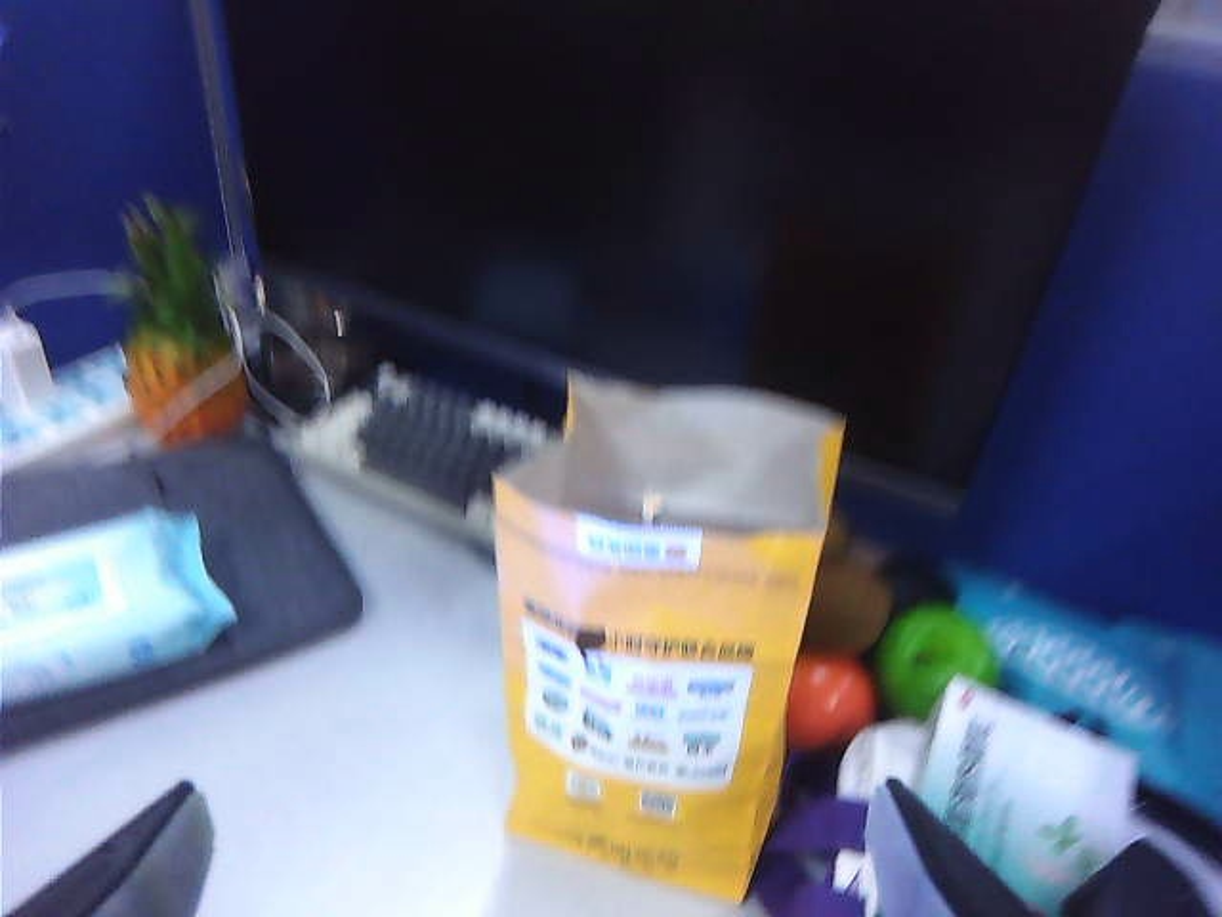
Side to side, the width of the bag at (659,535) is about 0.141 m.
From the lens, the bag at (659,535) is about 0.363 m away.
